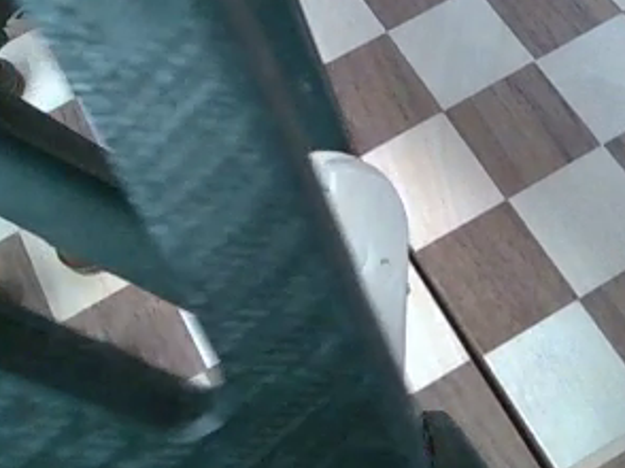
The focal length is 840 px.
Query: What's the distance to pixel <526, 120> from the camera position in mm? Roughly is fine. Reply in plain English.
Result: From the look of it, pixel <526, 120> is 221 millimetres from the camera.
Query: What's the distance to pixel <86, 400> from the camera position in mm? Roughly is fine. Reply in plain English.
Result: From the look of it, pixel <86, 400> is 55 millimetres from the camera.
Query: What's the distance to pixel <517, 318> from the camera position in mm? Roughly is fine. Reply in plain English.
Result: From the look of it, pixel <517, 318> is 204 millimetres from the camera.
